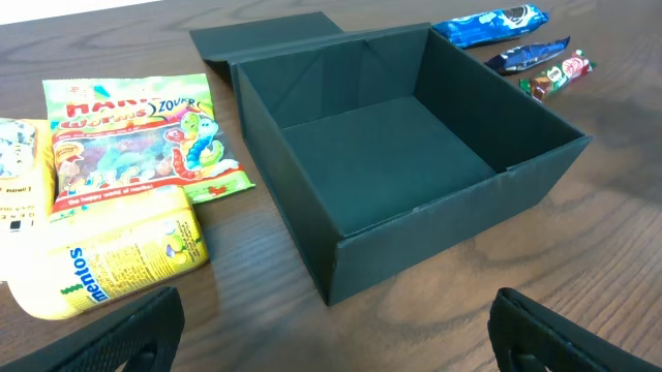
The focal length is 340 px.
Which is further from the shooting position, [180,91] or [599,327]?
[180,91]

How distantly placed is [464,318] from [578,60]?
39.6 centimetres

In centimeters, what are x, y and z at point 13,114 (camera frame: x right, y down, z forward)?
(-31.2, -7.1, 32.5)

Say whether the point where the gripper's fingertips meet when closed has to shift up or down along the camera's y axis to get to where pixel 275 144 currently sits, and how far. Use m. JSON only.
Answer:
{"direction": "up", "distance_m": 0.062}

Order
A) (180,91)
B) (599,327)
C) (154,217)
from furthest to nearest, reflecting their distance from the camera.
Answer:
1. (180,91)
2. (599,327)
3. (154,217)

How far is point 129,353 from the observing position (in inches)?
2.87

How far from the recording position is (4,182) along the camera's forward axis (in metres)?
0.240

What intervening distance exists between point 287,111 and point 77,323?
222 millimetres

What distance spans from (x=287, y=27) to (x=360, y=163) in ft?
0.947

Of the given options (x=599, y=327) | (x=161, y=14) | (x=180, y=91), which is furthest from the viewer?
(x=161, y=14)

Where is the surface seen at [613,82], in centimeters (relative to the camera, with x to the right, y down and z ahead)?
(37.5, -14.0, 44.5)

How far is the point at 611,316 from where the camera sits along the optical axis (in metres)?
0.230

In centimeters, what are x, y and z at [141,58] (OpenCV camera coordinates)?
(-23.5, -15.7, 40.6)

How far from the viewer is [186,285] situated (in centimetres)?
22.4

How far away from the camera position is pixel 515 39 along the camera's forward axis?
509mm

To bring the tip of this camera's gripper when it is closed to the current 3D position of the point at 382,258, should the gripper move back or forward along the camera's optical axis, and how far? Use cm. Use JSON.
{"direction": "forward", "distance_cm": 11.0}

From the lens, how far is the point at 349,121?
13.67 inches

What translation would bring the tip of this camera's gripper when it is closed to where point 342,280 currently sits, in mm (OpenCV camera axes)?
(6, 22, 105)

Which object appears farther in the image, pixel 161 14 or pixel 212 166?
pixel 161 14

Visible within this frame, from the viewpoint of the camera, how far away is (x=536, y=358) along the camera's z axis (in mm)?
76

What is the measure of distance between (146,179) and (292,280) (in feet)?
0.443

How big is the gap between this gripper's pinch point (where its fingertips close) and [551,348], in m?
0.053

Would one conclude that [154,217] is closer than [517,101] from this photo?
Yes

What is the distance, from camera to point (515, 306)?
0.083 m

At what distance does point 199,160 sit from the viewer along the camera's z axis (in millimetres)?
274

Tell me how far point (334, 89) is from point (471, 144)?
144 millimetres

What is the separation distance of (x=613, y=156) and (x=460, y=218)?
0.244 m
